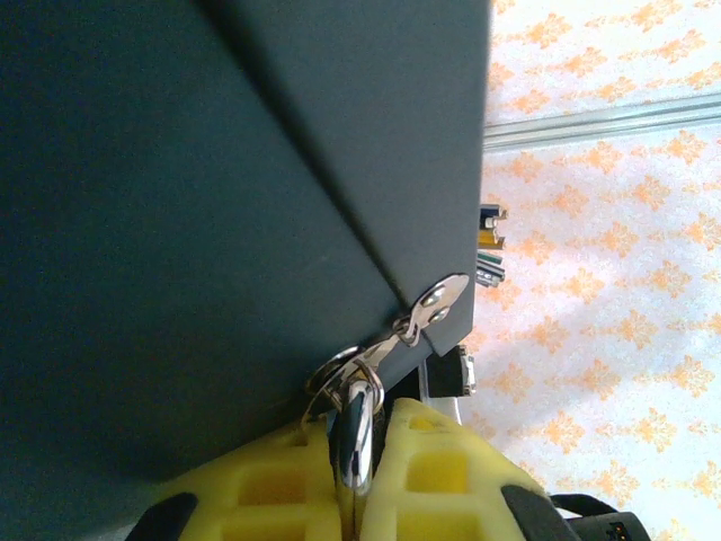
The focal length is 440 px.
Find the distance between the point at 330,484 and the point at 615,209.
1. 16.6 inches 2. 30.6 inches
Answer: 2.
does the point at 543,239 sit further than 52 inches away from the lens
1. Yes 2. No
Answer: 2.
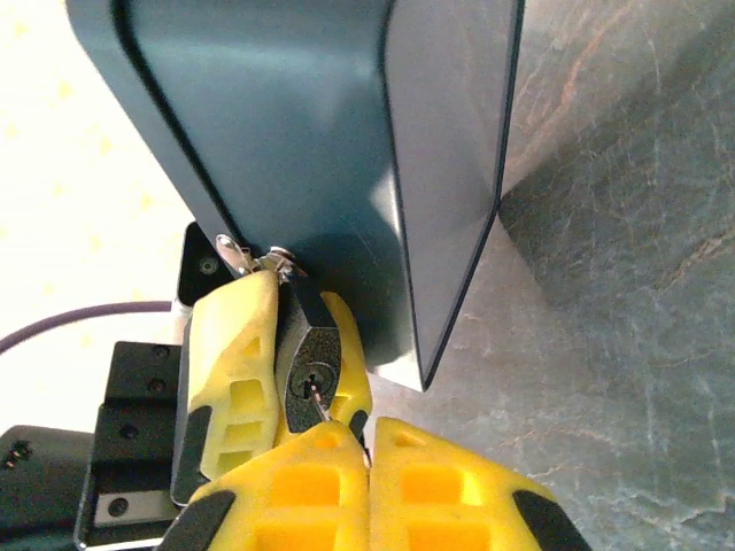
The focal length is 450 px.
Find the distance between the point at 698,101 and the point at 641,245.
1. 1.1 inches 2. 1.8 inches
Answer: 2.
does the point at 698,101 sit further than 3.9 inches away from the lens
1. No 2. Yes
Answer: 2.
